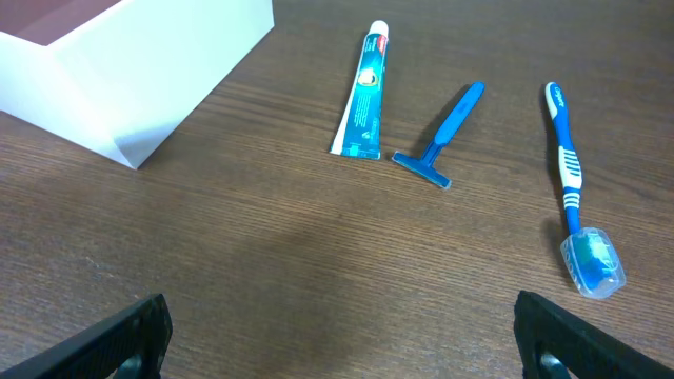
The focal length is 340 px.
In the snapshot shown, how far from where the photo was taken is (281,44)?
12.27 inches

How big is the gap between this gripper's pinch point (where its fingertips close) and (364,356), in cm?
9.6

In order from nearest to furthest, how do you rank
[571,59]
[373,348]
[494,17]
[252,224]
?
[373,348] < [252,224] < [571,59] < [494,17]

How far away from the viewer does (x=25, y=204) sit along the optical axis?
0.211m

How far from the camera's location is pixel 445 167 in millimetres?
244

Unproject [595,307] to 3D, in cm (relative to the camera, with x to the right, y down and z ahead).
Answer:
(15.0, 6.9, 19.4)

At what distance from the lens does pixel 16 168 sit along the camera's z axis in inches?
8.83

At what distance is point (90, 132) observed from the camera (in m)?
0.205

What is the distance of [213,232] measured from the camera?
0.207 meters

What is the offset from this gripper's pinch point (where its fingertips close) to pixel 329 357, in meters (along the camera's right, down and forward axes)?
(-0.002, 0.051, 0.078)

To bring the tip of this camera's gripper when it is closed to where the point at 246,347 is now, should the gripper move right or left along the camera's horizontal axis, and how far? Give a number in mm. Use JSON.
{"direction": "left", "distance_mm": 44}

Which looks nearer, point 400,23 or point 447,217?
point 447,217

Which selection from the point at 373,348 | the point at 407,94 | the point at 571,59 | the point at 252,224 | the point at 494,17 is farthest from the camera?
the point at 494,17

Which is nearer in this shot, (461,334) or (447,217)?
(461,334)

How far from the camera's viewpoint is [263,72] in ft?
0.952

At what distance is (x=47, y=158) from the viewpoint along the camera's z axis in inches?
9.07

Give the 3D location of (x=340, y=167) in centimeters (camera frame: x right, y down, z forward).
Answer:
(0.5, -1.4, 23.9)

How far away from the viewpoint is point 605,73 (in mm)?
315

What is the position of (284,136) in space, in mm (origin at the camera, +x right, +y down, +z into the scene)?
(-36, -38, 252)

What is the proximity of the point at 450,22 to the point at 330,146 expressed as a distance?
0.687 ft

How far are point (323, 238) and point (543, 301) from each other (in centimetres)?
13.7

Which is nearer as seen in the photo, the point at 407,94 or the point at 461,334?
the point at 461,334

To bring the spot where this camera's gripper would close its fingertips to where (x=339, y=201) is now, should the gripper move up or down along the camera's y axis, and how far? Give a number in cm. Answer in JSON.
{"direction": "up", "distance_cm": 2.6}

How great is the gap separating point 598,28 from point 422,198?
1.007ft

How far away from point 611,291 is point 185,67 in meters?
0.292

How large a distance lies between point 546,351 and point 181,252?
0.184 m
